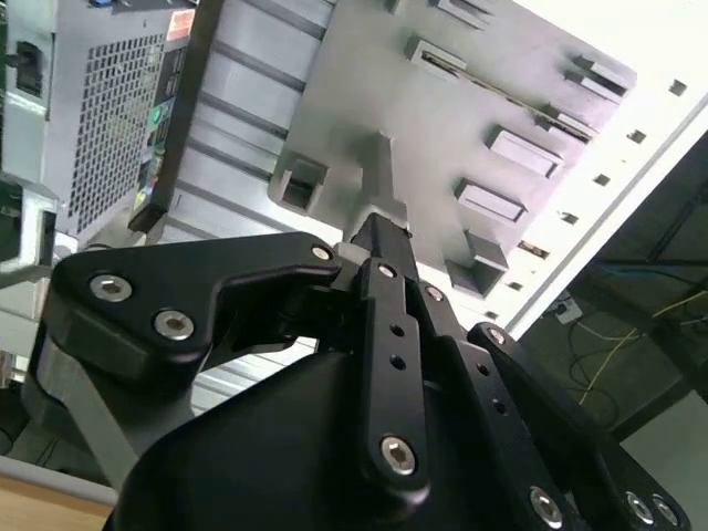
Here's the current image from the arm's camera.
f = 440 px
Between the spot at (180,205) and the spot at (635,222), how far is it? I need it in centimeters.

128.6

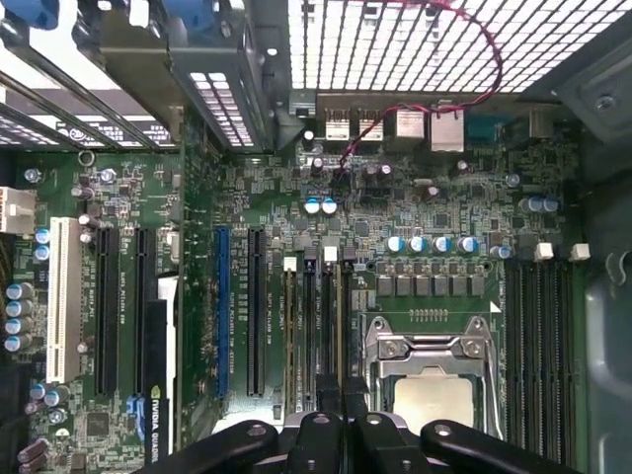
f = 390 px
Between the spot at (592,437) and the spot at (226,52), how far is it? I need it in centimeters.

26.5

